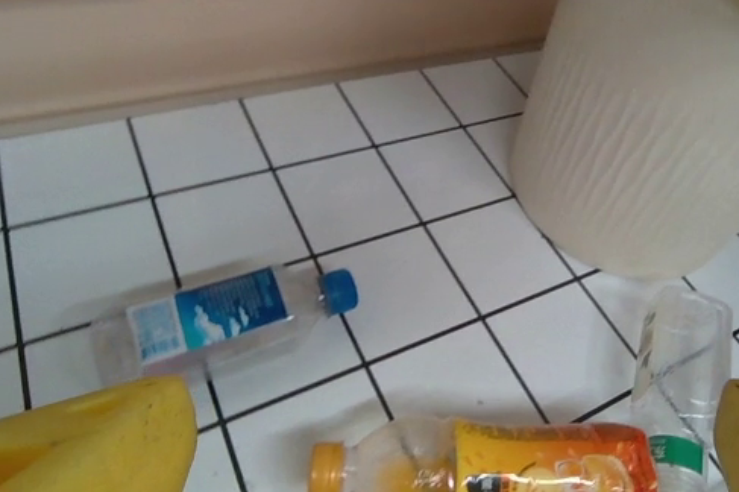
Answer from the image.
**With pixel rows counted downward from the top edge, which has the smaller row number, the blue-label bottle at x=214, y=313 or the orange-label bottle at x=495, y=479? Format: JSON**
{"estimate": "the blue-label bottle"}

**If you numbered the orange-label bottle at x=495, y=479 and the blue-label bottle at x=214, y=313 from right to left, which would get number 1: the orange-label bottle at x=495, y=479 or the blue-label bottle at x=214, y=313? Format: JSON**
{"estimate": "the orange-label bottle"}

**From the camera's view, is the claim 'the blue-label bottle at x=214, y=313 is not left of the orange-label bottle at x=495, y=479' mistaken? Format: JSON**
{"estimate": "yes"}

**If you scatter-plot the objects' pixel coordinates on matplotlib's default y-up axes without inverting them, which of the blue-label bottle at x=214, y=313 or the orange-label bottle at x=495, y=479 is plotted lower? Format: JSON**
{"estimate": "the blue-label bottle"}

